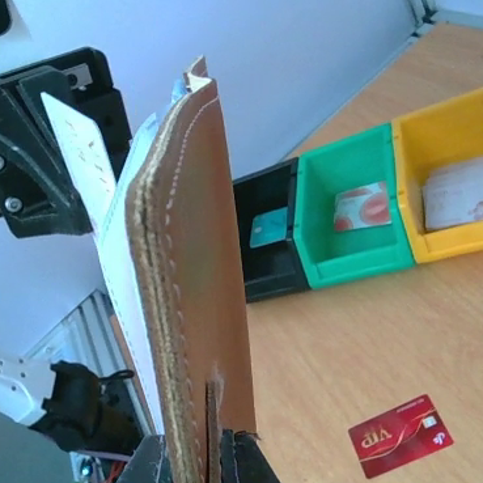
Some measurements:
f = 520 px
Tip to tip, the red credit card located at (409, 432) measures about 0.084 m.
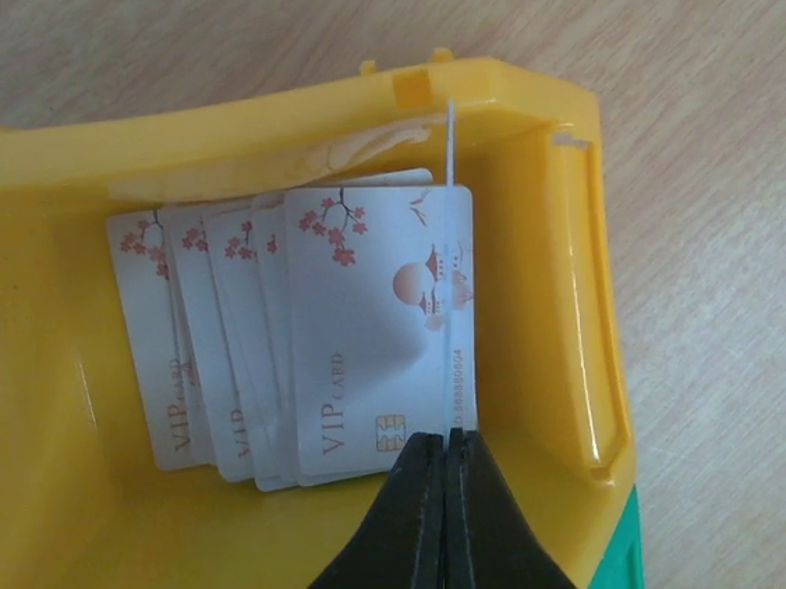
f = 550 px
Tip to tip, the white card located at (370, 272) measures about 0.087 m.
